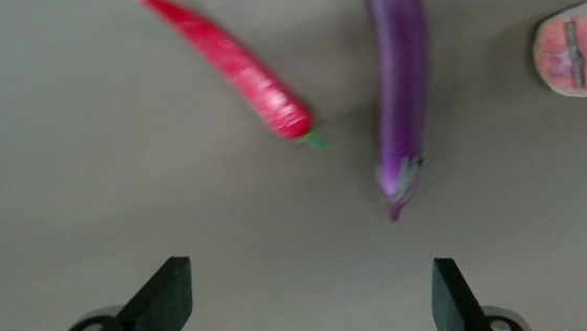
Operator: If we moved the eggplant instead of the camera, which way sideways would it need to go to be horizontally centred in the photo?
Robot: Left.
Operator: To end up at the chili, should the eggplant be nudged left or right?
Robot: Left.
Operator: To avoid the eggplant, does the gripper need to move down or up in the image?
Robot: Down.
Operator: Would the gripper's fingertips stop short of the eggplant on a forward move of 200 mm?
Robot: No.
